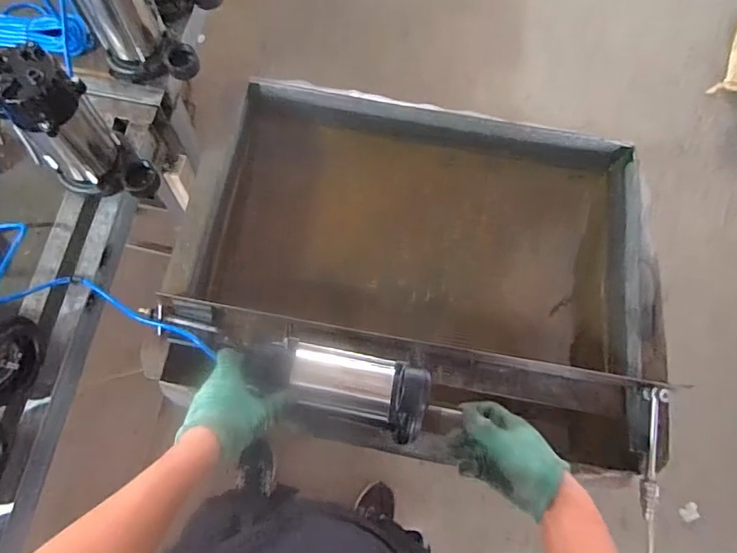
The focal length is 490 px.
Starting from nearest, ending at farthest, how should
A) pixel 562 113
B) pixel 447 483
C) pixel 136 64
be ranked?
pixel 136 64 < pixel 447 483 < pixel 562 113

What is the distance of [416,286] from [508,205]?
0.846ft

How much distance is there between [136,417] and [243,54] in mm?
1419

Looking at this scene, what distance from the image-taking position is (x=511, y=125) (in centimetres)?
90.4

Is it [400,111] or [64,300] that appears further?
[400,111]

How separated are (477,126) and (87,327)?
0.753 meters

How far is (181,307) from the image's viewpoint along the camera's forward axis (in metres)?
0.715

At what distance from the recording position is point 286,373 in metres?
0.629

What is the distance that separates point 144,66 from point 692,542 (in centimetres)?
193.5

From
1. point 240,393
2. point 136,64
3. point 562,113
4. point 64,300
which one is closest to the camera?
point 240,393

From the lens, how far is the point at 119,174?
2.519ft

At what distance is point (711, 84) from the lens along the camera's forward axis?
2061 mm

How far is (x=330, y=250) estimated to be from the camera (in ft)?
3.095

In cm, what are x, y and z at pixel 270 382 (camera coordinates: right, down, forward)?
(-12.6, 13.4, 61.7)

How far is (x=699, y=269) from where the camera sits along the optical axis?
6.014 feet

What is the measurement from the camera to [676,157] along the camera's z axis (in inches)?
75.38

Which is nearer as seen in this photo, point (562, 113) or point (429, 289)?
point (429, 289)

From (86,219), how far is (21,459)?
1.225 feet

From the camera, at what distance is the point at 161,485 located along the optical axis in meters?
0.471

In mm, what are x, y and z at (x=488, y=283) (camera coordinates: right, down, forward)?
(241, 15, 1030)

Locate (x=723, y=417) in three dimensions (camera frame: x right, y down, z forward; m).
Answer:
(1.146, 0.460, 1.724)

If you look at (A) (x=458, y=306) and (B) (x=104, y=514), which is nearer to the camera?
(B) (x=104, y=514)

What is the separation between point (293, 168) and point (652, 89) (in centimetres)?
176.6
